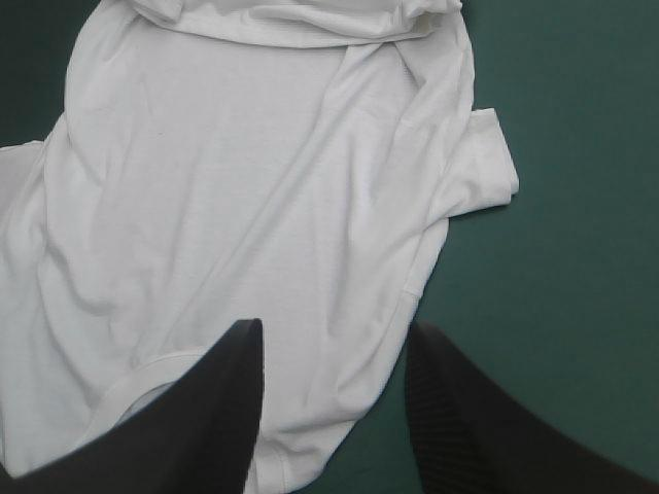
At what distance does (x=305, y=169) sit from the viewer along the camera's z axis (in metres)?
0.451

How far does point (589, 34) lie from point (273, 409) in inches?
16.16

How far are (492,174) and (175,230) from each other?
10.91 inches

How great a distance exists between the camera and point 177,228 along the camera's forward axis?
0.455m

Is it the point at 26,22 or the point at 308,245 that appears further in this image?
the point at 26,22

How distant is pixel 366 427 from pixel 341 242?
0.473ft

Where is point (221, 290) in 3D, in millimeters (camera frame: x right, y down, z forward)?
(-89, 57, 428)

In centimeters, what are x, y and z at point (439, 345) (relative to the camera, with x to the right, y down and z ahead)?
(2.3, 2.5, 10.4)

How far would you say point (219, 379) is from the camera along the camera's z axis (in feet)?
0.294

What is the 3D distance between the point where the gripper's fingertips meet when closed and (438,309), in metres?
0.288

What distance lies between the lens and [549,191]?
409 millimetres

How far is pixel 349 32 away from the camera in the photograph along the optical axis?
48.6 cm

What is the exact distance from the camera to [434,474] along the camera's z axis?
0.315 ft

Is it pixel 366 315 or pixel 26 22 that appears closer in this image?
pixel 366 315

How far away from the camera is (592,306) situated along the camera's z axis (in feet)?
1.238

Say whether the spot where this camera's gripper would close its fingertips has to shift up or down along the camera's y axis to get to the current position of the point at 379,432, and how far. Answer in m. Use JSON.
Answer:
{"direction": "down", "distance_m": 0.122}

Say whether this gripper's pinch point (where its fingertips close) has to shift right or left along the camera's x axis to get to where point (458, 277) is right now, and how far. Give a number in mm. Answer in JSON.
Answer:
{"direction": "right", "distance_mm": 101}

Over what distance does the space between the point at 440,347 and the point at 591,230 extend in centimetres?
34.3

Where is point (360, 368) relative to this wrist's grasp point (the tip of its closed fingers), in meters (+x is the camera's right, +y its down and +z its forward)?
(0.023, 0.079, 0.267)

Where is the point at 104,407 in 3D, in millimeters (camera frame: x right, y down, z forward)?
(-180, 148, 412)

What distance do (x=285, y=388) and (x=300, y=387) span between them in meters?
0.011

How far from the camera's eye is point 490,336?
383 mm

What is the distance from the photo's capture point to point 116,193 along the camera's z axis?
477 mm

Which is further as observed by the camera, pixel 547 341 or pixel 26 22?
pixel 26 22

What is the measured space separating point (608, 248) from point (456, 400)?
359 mm
